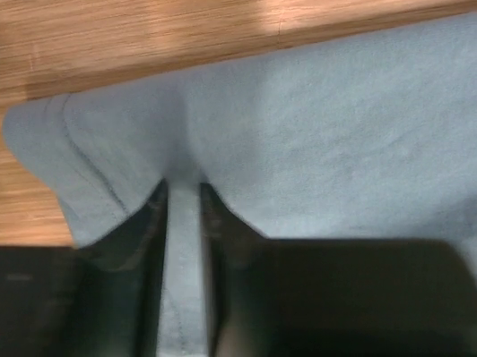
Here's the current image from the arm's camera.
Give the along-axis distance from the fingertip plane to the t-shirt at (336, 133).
9 millimeters
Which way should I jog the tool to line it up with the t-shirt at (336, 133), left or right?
right
